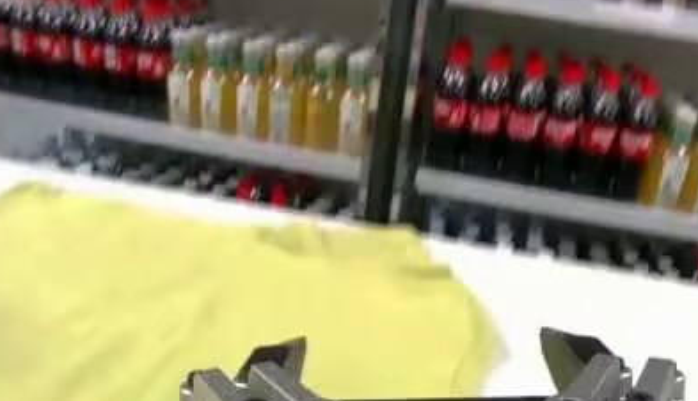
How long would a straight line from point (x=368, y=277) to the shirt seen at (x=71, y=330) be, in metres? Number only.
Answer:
0.190
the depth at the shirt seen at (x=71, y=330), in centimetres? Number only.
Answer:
36.7
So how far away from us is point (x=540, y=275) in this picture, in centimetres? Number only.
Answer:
44.3
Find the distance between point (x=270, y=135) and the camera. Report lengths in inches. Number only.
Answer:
37.0
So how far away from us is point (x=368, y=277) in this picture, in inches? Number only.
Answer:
16.8
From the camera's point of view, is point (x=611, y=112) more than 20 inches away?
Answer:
Yep.
